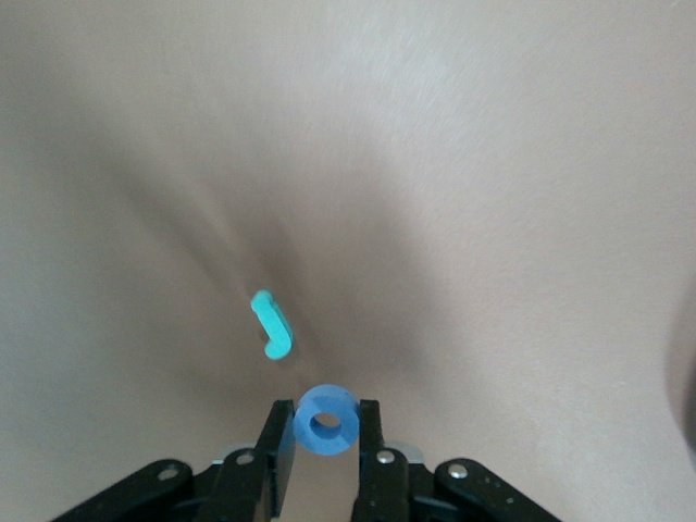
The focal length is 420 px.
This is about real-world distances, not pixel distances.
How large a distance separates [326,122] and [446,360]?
0.131 m

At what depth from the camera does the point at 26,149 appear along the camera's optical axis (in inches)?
7.57

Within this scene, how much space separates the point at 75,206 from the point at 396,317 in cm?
16.4

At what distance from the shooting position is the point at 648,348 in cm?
21.4

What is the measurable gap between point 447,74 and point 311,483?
224mm

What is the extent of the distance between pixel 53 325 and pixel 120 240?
6.1 cm

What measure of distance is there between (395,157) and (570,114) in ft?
0.260

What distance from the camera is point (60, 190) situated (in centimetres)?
19.7

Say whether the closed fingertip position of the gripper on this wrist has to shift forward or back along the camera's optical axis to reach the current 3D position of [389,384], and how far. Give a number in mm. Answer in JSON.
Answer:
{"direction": "forward", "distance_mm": 57}

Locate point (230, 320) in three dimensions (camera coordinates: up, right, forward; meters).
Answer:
(-0.028, -0.061, 0.213)

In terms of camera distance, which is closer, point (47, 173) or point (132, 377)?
point (47, 173)

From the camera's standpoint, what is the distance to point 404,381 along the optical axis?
0.725ft

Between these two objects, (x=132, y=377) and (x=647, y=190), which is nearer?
(x=647, y=190)

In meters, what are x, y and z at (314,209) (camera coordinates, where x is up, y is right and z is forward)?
(0.026, -0.017, 0.198)

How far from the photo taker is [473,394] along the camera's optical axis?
0.222 m

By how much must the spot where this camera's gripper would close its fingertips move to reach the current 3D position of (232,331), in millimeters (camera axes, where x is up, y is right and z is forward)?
(29, -50, 51)

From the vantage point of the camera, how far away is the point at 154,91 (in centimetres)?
18.5

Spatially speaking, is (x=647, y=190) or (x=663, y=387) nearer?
(x=647, y=190)

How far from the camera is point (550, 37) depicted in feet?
0.580

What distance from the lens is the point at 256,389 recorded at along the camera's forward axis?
224mm

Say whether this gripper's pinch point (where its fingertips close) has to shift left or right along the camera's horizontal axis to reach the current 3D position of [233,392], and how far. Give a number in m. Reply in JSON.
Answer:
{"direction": "left", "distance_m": 0.053}

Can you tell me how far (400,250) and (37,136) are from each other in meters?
0.175

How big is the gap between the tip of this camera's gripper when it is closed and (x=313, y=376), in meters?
0.058

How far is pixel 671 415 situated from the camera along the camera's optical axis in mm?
223

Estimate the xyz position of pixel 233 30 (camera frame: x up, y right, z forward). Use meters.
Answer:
(0.100, -0.050, 0.178)
